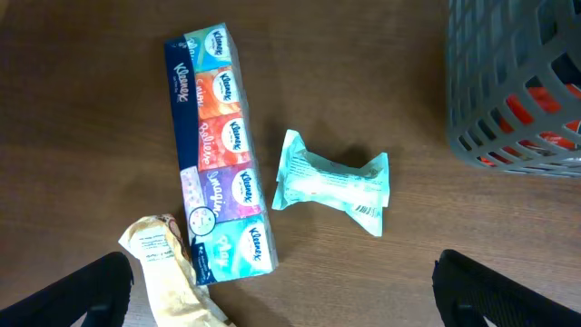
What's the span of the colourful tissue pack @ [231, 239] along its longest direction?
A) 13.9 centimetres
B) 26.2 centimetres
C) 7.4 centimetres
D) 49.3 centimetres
B
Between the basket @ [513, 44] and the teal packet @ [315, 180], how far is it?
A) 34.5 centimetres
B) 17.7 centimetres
B
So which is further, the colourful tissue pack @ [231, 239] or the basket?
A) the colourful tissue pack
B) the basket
A
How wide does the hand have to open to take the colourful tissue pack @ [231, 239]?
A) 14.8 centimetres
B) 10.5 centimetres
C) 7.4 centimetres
C
